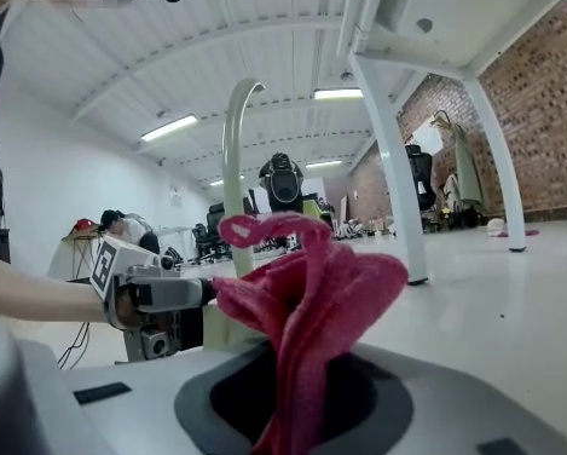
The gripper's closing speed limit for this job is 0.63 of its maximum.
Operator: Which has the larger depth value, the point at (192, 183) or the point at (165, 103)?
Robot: point at (192, 183)
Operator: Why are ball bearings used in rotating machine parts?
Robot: Ball bearings reduce friction by letting the parts roll instead of slide against each other.
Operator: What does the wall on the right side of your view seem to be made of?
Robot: The wall on the right seems to be made of brick.
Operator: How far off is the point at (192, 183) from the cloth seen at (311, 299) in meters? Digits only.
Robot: 6.67
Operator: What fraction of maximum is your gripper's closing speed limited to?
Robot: Closing speed is limited to 0.63 of the gripper's maximum.
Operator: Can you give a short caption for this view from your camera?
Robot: A bright pink cloth held up close in a white-ceilinged workshop with a brick wall.
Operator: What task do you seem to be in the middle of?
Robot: A pink cloth seems to be being handled with grippers, perhaps to move or fold it.
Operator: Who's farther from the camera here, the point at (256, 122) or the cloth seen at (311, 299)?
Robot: point at (256, 122)
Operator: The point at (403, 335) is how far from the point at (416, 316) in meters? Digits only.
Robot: 0.06
